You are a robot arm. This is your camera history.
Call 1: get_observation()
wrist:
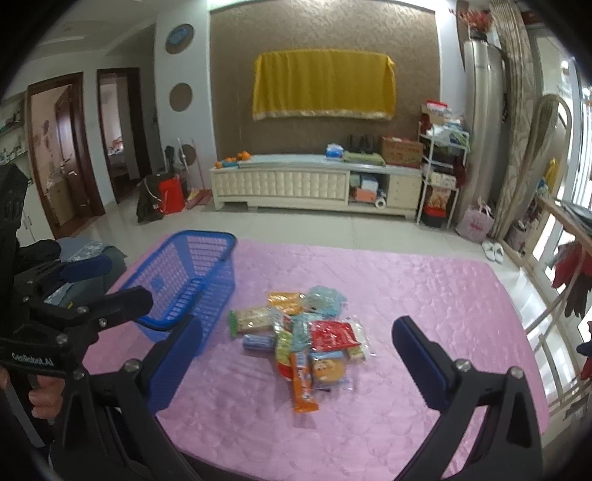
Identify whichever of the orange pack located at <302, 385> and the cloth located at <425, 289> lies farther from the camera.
It's the cloth.
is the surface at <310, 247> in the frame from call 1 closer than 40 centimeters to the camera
no
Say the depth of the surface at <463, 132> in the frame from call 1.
Looks like 115.7 centimeters.
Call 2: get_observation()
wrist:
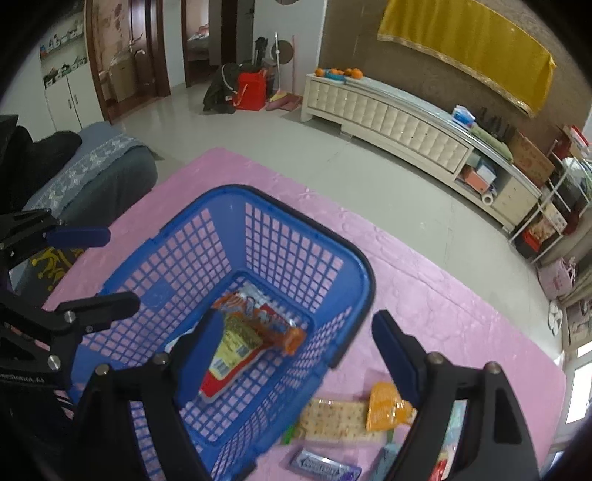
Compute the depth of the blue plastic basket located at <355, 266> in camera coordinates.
The depth is 17.9 centimeters.
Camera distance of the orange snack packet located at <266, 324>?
About 23.8 centimeters from the camera.
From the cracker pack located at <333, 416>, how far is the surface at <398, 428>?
~9.6 centimeters
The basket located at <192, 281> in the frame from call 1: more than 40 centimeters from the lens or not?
yes
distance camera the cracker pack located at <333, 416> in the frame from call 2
The camera is 20.0 centimeters from the cracker pack located at <333, 416> in the frame from call 2.
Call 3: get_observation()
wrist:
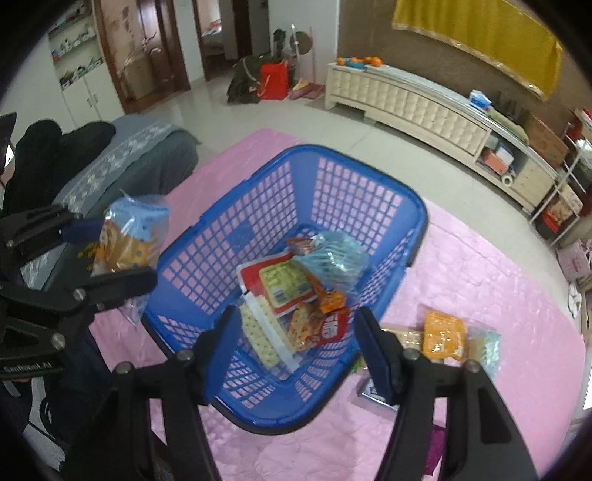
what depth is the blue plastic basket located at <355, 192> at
The depth is 26.4 centimeters.
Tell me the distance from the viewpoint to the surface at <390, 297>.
The depth is 16.1 centimeters.
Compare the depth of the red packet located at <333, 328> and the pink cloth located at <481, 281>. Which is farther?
The pink cloth is the more distant one.
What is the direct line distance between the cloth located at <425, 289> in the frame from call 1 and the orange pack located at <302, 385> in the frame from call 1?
About 38.4 centimeters.
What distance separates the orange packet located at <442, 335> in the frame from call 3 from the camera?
Maybe 24.1 centimeters.
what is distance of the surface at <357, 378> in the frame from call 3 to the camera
Somewhere near 23.6 centimeters.
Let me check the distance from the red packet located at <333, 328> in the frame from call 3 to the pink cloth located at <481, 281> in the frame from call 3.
I get 28.7 centimeters.
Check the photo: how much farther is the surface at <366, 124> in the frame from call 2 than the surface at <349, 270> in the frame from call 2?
Roughly 105.1 centimeters farther from the camera.
